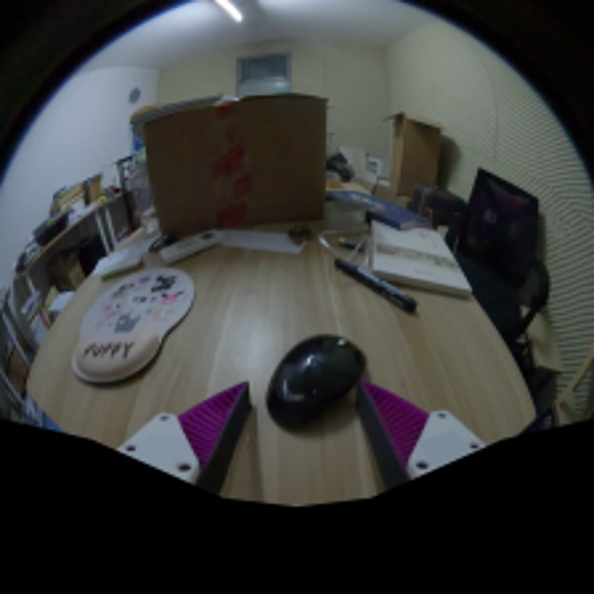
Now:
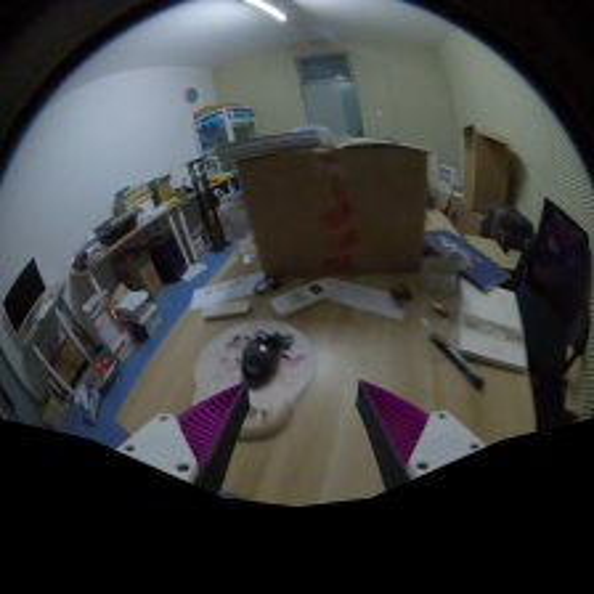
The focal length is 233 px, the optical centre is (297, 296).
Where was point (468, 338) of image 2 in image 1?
[383, 261]
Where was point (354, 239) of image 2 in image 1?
[248, 185]
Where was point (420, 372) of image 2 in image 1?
[322, 296]
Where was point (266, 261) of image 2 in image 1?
[163, 219]
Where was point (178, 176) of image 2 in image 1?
[109, 176]
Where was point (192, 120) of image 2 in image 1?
[129, 120]
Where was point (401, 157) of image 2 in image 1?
[298, 103]
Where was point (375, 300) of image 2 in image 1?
[270, 241]
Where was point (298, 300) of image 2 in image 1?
[187, 246]
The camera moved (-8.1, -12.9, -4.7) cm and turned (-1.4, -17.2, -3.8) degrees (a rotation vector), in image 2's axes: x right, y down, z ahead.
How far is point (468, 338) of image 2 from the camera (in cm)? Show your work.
In image 1: (383, 261)
Lens distortion: too large to triangulate
Estimated depth: about 34.0 cm
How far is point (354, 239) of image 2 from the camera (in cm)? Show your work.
In image 1: (248, 185)
Lens distortion: too large to triangulate
Estimated depth: about 51.7 cm
